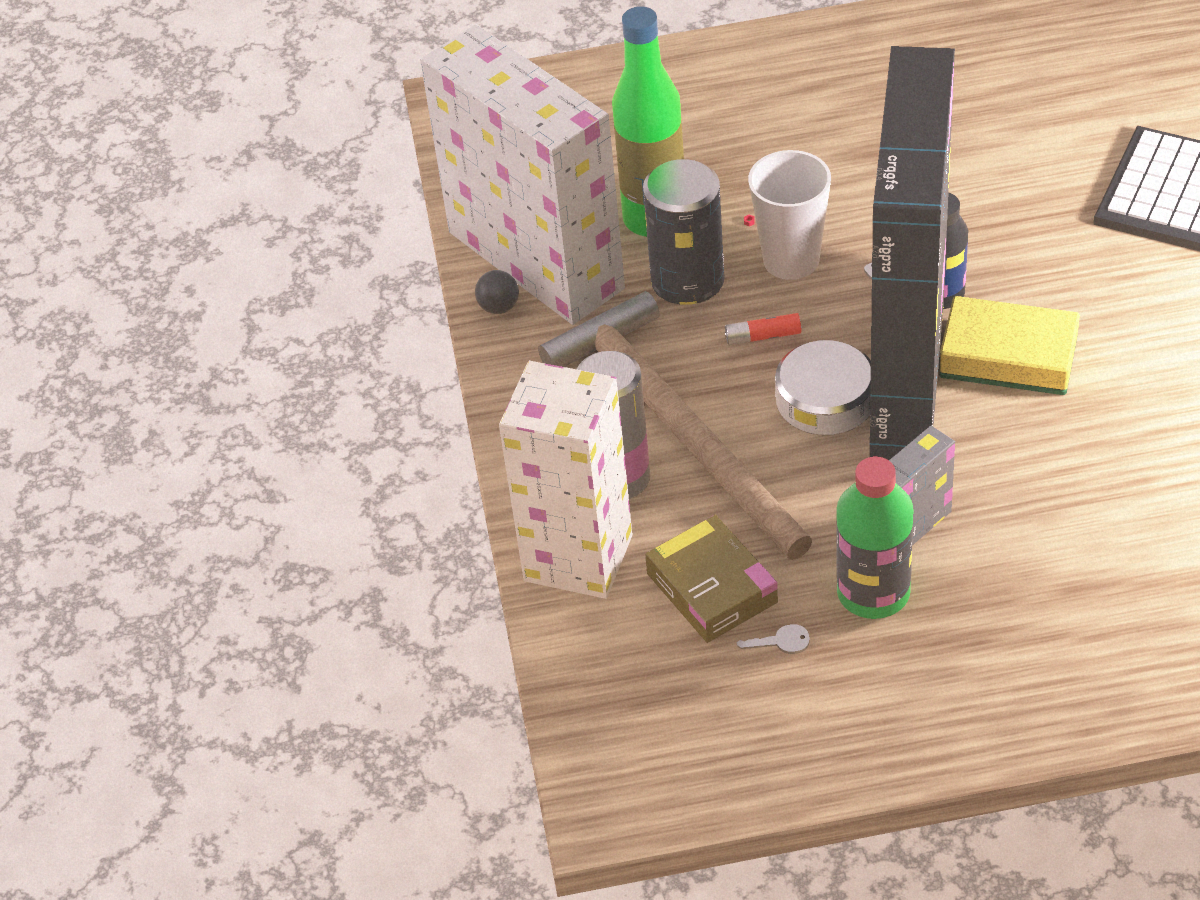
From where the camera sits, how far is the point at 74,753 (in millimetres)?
2748

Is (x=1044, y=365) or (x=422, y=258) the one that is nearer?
(x=1044, y=365)

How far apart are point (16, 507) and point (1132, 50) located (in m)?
1.46

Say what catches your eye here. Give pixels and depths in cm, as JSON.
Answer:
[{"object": "ball", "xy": [496, 292], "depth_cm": 215.4}, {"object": "bottle", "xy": [643, 114], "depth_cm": 212.5}]

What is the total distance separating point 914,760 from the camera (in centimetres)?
184.1

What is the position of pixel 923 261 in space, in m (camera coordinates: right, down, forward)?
(0.245, -0.143, 1.846)

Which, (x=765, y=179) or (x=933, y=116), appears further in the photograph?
(x=765, y=179)

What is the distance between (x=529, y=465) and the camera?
73.31 inches

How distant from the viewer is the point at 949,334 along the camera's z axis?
2081mm

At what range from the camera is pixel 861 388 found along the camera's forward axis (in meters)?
2.04

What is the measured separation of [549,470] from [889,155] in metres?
0.35

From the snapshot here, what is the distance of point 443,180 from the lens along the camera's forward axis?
2.20 metres

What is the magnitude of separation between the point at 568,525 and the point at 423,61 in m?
0.46

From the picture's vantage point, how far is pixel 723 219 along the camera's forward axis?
2241 millimetres

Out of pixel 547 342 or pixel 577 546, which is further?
pixel 547 342

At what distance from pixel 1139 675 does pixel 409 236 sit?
1603 mm

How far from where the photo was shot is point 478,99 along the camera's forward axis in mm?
2059

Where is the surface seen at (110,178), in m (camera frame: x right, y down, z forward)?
(-0.678, -0.376, 3.380)
